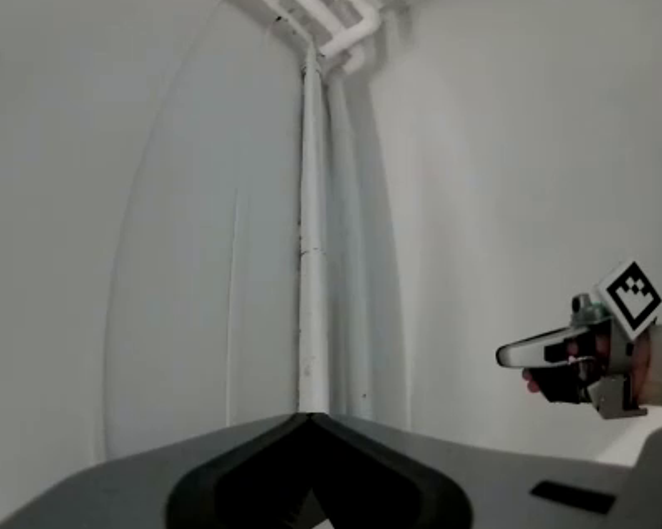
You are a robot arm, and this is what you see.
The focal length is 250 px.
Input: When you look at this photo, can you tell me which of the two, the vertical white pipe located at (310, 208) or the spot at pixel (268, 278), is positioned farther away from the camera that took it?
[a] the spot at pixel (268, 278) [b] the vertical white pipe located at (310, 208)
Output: [b]
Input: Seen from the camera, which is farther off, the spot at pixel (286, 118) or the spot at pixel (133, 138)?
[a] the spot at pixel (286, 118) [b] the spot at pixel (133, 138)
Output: [a]
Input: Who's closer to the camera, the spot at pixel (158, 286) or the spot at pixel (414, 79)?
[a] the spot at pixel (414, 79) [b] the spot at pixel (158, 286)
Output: [b]
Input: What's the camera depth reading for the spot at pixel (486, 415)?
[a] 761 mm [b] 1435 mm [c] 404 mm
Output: [a]
